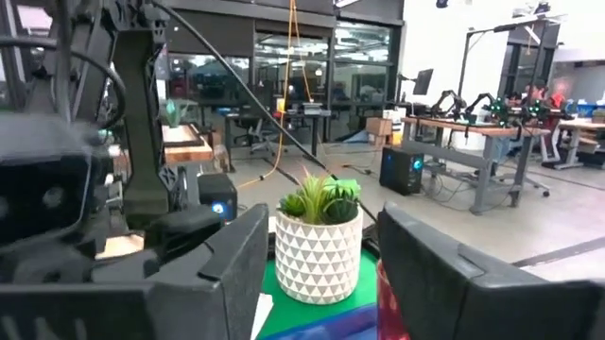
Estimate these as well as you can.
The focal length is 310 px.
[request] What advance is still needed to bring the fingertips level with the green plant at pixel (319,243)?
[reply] 0.250 metres.
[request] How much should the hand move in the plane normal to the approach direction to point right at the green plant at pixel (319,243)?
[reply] Right: 0.014 metres; down: 0.184 metres.
